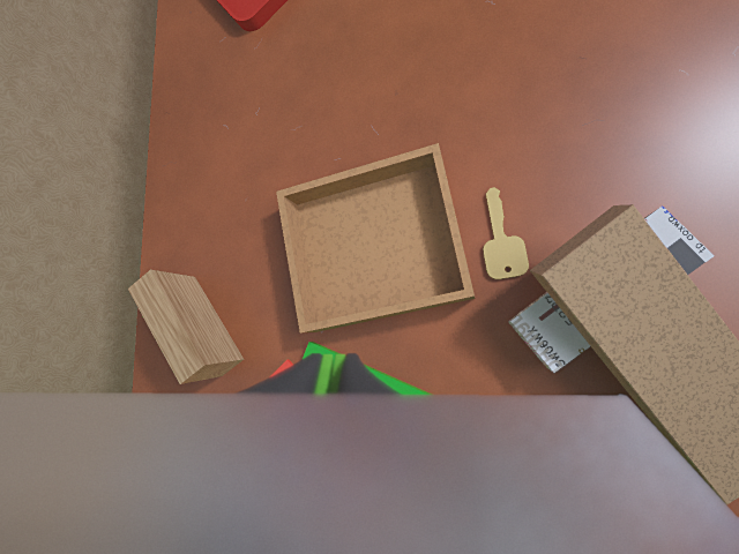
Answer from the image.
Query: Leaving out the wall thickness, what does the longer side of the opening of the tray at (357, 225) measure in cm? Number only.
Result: 9.9
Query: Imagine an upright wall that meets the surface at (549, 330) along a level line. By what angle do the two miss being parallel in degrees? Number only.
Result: 90
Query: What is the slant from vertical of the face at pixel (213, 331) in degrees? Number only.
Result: 0
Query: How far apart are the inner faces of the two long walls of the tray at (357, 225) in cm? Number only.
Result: 8.5
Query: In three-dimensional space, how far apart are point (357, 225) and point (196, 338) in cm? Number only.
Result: 12.6
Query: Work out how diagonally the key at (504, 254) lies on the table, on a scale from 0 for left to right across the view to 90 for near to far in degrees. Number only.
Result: 82
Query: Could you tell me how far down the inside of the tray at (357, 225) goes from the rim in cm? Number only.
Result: 2.1
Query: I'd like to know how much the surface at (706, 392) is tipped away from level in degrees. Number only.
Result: 18
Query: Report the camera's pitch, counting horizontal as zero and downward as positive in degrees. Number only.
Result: 74
